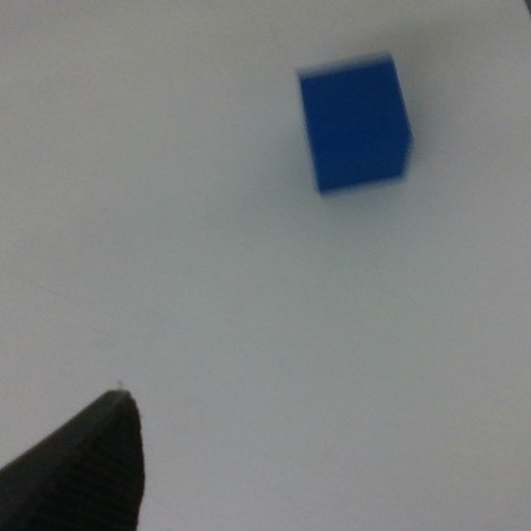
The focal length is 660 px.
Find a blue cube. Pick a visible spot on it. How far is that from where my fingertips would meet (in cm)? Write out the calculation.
Where the fingertips would meet: pixel (338, 448), depth ≈ 11.9 cm
Blue cube: pixel (354, 105), depth ≈ 33.0 cm
Forward = object depth − fingertip depth = 33.0 − 11.9 = 21.1 cm
Right of the fingertips ≈ 2.1 cm
Down from the fingertips ≈ -11.3 cm
Total distance = √(forward² + right² + down²) = √(21.1² + 2.1² + (-11.3)²) = 24.0 cm
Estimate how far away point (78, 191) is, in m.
0.38
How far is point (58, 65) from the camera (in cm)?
40.9
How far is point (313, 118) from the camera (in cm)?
32.9
